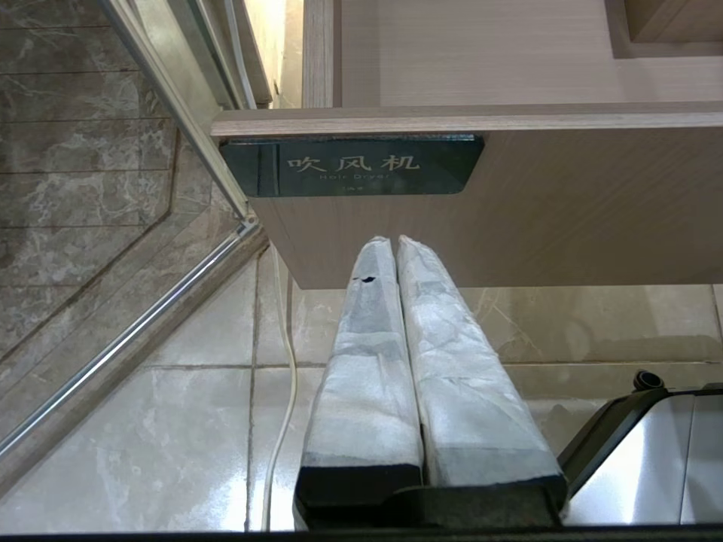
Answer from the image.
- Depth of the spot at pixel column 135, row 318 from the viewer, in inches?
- Approximately 21.7 in
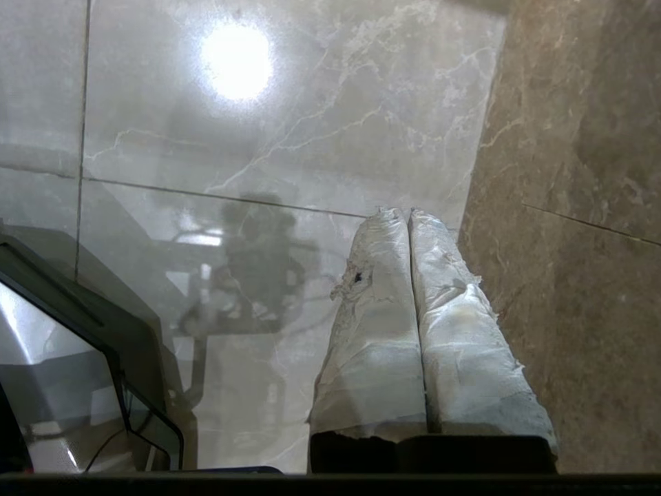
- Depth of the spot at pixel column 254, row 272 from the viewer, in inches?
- Approximately 27.2 in
